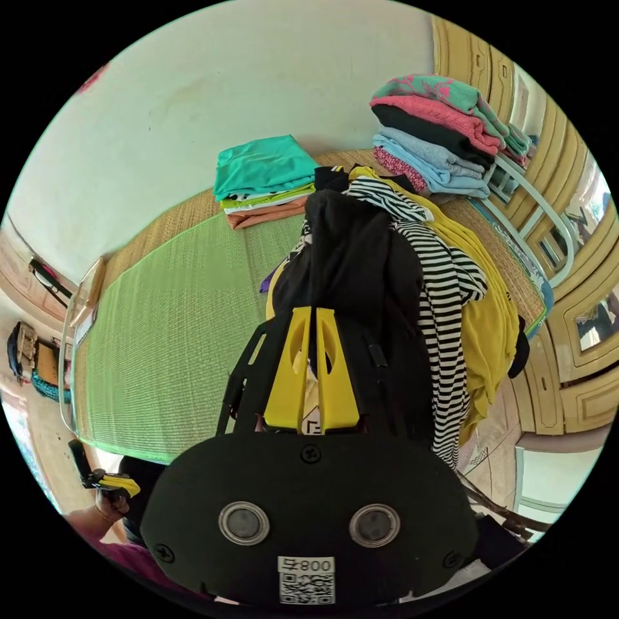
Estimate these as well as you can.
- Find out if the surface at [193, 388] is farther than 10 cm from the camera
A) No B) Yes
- B
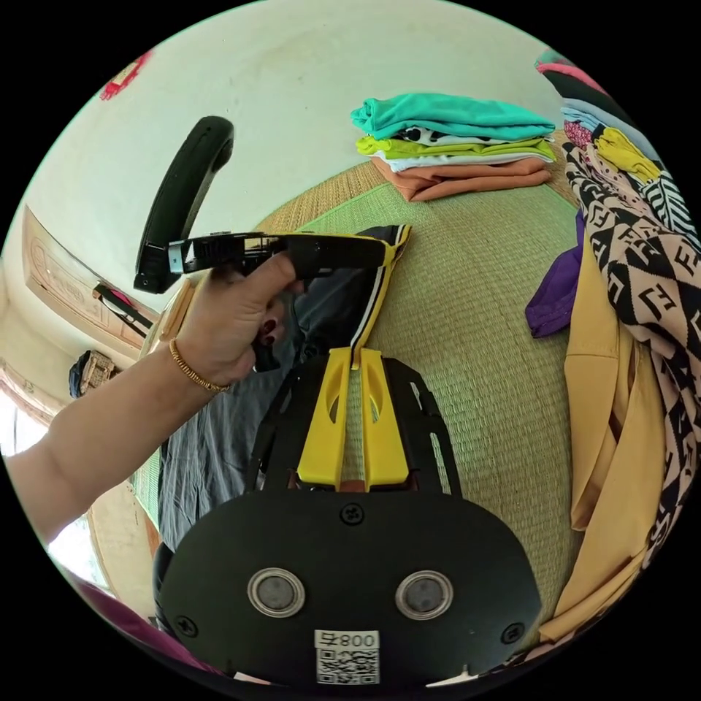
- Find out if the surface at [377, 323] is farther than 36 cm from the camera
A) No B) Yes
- A
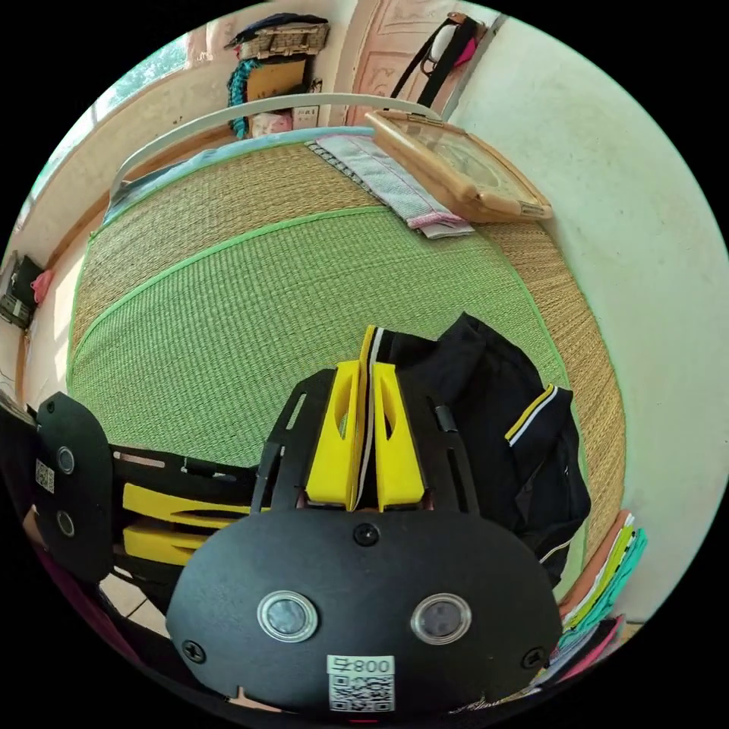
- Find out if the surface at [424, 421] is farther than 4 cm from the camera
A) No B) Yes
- B
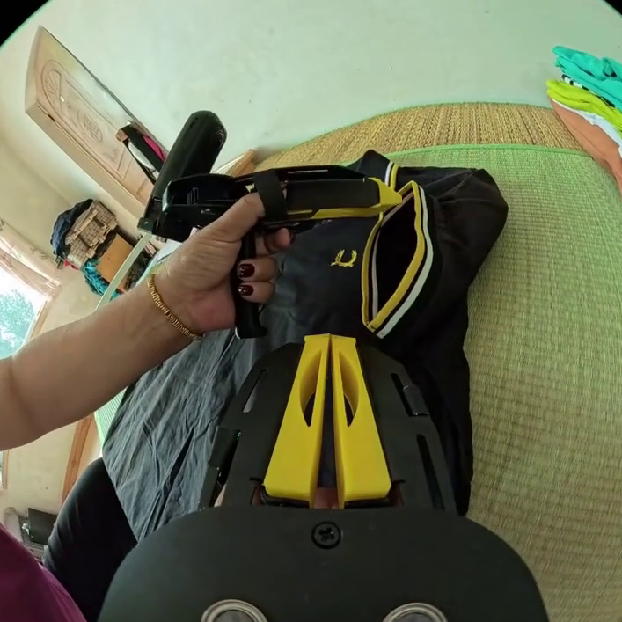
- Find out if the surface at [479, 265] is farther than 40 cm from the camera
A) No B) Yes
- A
